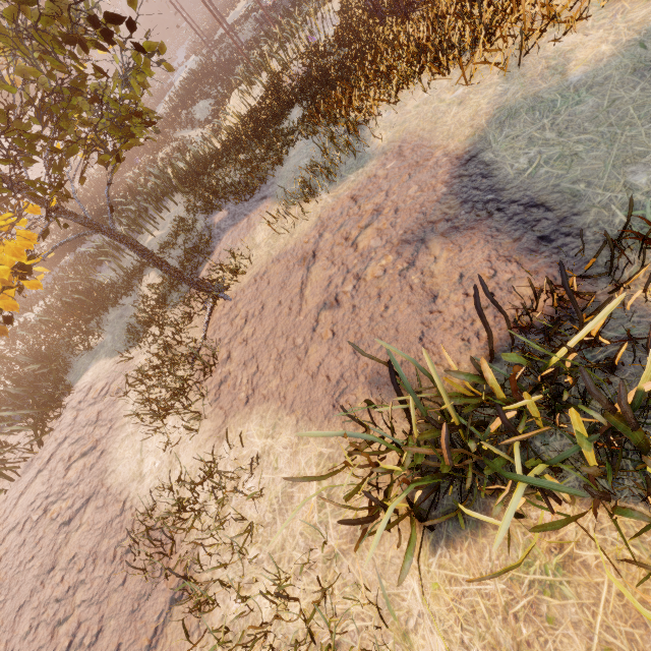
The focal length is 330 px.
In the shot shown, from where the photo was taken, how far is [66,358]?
9.30 meters

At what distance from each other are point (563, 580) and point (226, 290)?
22.1 feet

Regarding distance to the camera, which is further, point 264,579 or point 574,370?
point 264,579

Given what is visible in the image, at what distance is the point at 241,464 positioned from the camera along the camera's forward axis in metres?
4.61

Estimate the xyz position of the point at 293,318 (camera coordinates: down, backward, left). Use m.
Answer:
(-0.11, -5.41, 0.53)

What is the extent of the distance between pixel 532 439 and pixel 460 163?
3779mm

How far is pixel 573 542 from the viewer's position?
2344 mm

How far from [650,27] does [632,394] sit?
15.0 feet

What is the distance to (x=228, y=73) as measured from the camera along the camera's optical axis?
25.4 meters

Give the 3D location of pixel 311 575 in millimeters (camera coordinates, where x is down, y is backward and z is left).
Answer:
(2559, -3336, 141)

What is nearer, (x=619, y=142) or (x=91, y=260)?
(x=619, y=142)

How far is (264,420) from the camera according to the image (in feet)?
15.6

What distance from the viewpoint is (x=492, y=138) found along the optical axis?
4.46 meters

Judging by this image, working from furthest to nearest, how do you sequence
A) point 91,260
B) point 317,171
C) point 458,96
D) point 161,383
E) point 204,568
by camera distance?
point 91,260, point 317,171, point 161,383, point 458,96, point 204,568

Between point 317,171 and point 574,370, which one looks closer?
point 574,370

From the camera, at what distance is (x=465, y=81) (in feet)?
17.0

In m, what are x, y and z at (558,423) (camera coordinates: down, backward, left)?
(0.74, -2.46, -1.76)

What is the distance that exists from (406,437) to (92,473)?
6.16 metres

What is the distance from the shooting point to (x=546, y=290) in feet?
10.2

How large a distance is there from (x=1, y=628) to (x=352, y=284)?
23.9 ft

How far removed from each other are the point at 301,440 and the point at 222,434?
1.63 meters

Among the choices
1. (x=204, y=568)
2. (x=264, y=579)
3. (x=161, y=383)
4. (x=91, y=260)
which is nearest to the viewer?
(x=264, y=579)

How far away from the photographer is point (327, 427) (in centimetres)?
406
